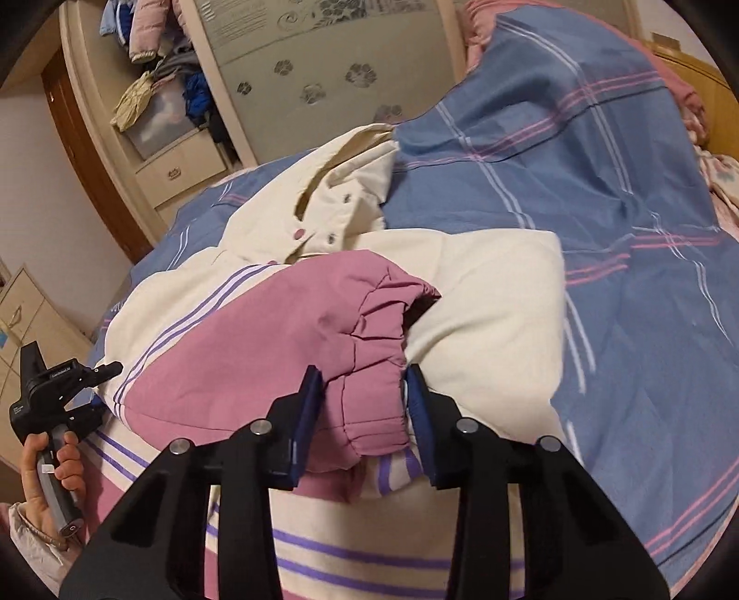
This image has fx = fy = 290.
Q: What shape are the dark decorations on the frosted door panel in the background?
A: Many of them are shaped like flowers with rounded petals.
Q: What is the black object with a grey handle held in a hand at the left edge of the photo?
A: It is a hand-held gripper device.
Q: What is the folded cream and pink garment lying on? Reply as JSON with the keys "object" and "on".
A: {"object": "folded cream and pink garment", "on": "blue plaid bed cover"}
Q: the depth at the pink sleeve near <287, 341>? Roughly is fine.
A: 14 centimetres
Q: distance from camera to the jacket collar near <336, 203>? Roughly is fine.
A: 28 centimetres
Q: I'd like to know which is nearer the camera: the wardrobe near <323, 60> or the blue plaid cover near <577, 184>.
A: The blue plaid cover
